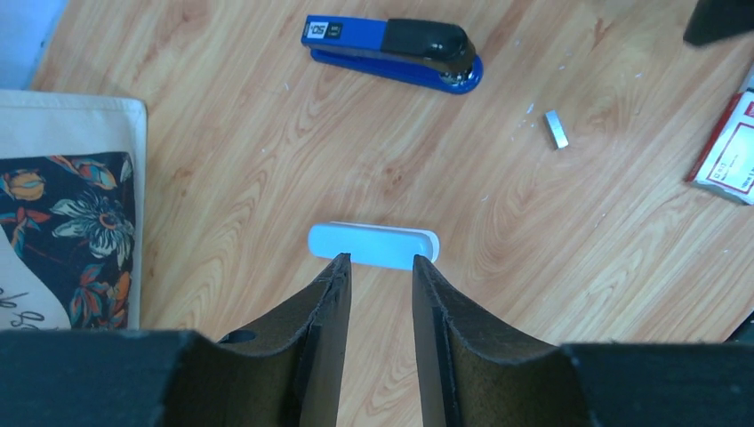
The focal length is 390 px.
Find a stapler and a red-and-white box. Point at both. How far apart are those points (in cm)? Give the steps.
Stapler: pixel (412, 51), depth ≈ 27.1 cm
Red-and-white box: pixel (721, 173), depth ≈ 26.2 cm
Difference in the image plane ≈ 23.1 cm
Depth difference = 27.1 − 26.2 = 0.9 cm
Total distance = √(difference in the image plane² + depth difference²) = √(23.1² + 0.9²) = 23.1 cm
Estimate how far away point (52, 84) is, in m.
0.441
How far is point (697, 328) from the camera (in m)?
0.279
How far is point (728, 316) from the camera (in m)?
0.274
